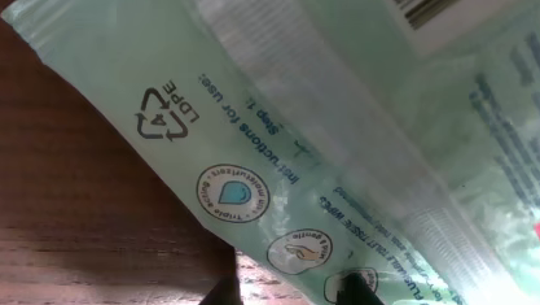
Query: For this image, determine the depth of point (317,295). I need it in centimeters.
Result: ~10 cm
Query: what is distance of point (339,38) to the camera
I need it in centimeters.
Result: ~8 cm
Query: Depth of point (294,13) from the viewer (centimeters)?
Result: ~8 cm
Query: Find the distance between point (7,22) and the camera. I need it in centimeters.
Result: ~7 cm
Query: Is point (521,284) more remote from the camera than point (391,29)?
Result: yes
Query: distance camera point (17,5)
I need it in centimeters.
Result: ~7 cm
